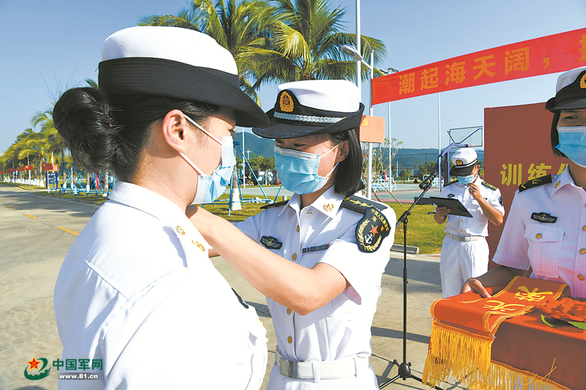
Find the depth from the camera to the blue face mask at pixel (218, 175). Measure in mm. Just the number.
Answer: 697
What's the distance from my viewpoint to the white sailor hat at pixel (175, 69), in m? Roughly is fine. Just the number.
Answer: 0.54
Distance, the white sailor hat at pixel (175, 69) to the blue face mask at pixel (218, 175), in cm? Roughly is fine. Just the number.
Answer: 20
